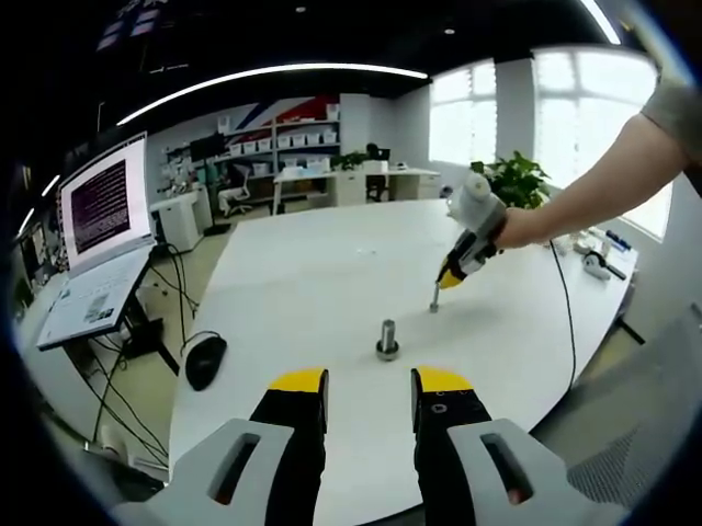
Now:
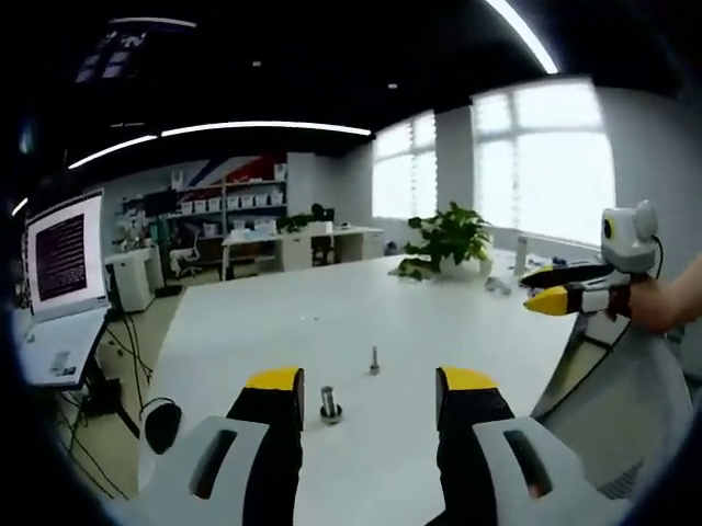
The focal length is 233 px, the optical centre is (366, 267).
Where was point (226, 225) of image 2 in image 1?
[277, 163]
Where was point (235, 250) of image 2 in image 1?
[287, 187]
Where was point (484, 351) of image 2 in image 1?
[539, 307]
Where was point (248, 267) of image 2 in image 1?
[300, 204]
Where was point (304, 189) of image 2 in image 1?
[358, 128]
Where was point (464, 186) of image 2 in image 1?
[525, 138]
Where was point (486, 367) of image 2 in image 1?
[540, 324]
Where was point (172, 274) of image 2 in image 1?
[221, 213]
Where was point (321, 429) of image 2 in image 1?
[376, 365]
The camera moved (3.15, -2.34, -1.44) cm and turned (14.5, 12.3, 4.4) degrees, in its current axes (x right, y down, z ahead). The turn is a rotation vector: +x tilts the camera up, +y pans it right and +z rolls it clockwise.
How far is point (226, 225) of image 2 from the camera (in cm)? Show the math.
In image 1: (277, 163)
Lens distortion: too large to triangulate
Estimated depth ≈ 449.9 cm
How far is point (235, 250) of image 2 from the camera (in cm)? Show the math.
In image 1: (287, 187)
Lens distortion: too large to triangulate
Estimated depth ≈ 428.7 cm
